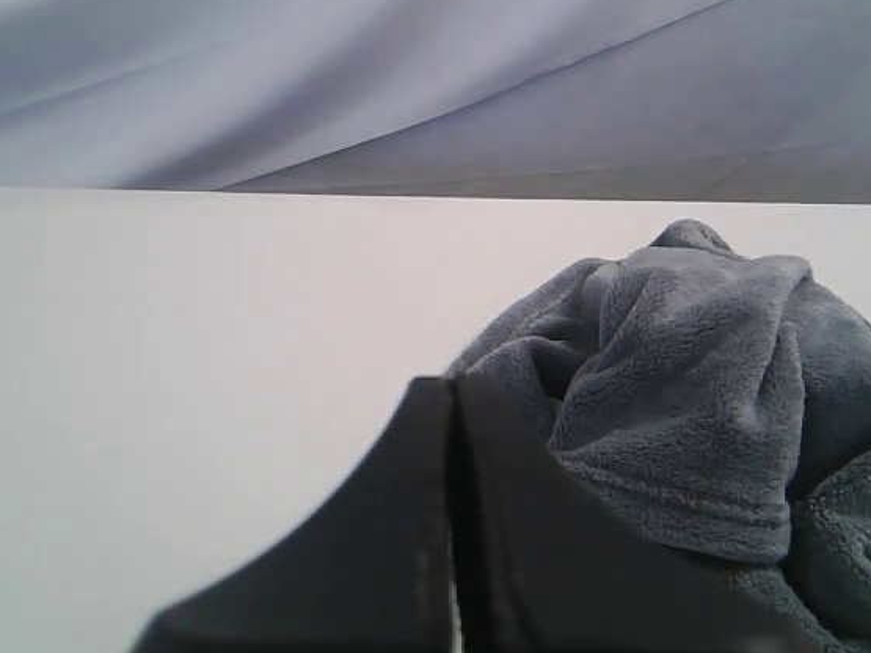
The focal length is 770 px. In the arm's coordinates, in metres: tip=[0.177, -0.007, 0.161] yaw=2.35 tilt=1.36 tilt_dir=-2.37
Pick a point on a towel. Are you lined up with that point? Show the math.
Towel: pixel (700, 388)
Going straight down, the gripper lands: below the image
Gap right in the image: about 0.100 m
Gap up in the image: about 0.143 m
Image right, in the arm's axes = (cos(yaw), sin(yaw)) = (cos(2.35), sin(2.35)) = (-0.703, 0.711)
Image up, in the arm's axes = (-sin(yaw), cos(yaw)) = (-0.711, -0.703)
Move = gap right * image right + gap up * image up = 0.100 * (-0.703, 0.711) + 0.143 * (-0.711, -0.703) = (-0.172, -0.029) m
Target = tip + move = (0.177, -0.007) + (-0.172, -0.029) = (0.005, -0.036) m
Length of the move = sqrt((-0.172)^2 + (-0.029)^2) = 0.174 m
Lined up (within 0.02 m)? 0.174 >= 0.02, so no
